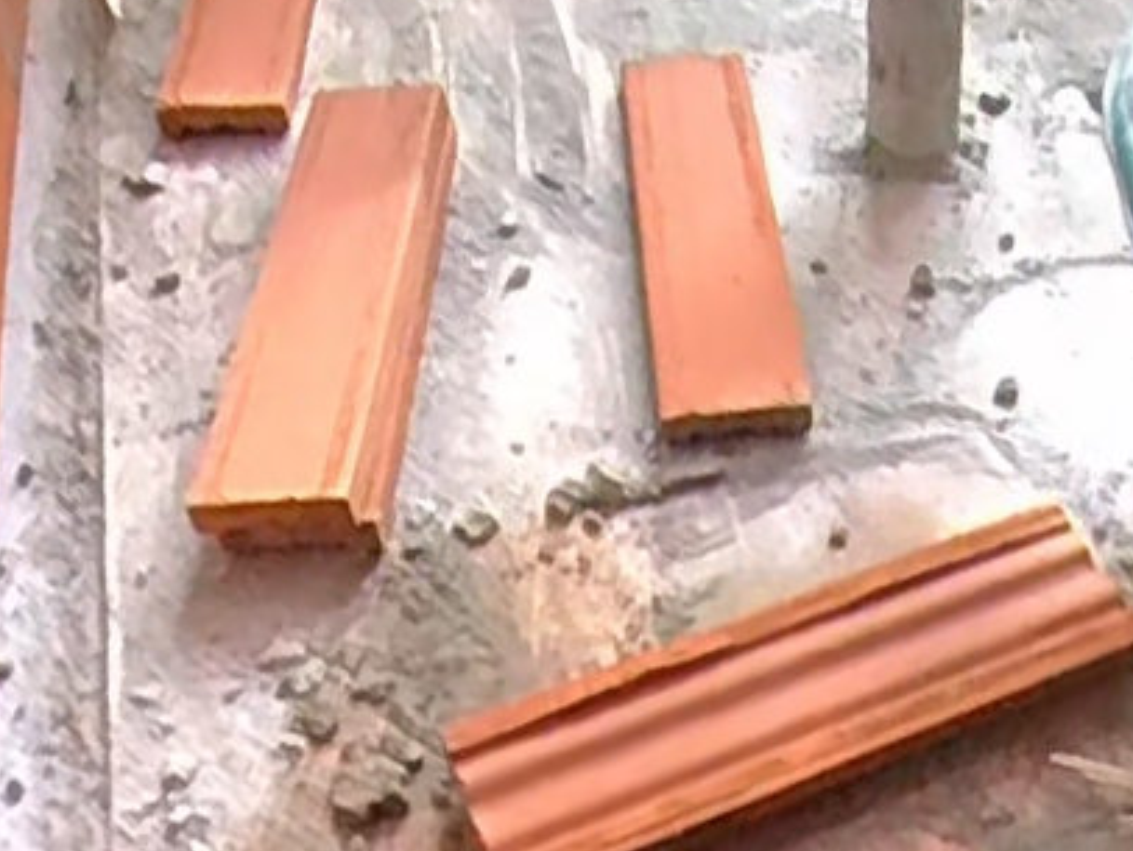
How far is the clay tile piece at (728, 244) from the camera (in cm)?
69.2
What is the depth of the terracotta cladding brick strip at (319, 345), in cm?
65.0
